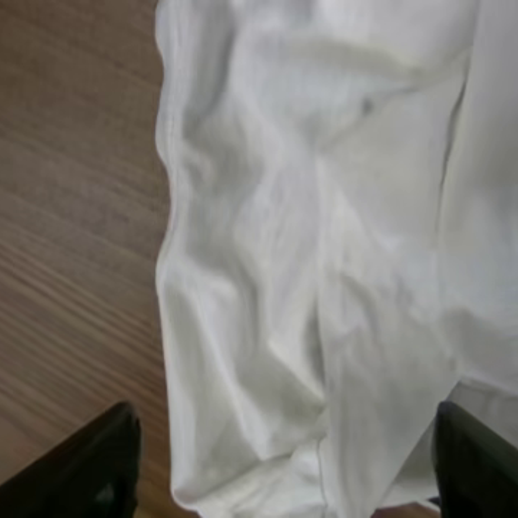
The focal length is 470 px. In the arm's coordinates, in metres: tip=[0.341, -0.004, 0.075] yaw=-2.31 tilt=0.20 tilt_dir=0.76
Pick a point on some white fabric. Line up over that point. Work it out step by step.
White fabric: at (456, 164)
Going straight down, the gripper lands at: (335, 255)
Offset right in the picture ≈ 0.038 m
Offset up in the picture ≈ 0.036 m
Picture right, in the arm's axes = (cos(yaw), sin(yaw)) = (cos(-2.31), sin(-2.31)) = (-0.674, -0.739)
Picture up, in the arm's axes = (-sin(yaw), cos(yaw)) = (0.739, -0.674)
Move = offset right × picture right + offset up × picture up = 0.038 × (-0.674, -0.739) + 0.036 × (0.739, -0.674) = (0.001, -0.052) m
New position = tip + move = (0.341, -0.004) + (0.001, -0.052) = (0.342, -0.056) m
Length of the move = √(0.001² + (-0.052)²) = 0.052 m
Lined up already (within 0.02 m)? 0.052 ≥ 0.02, so no
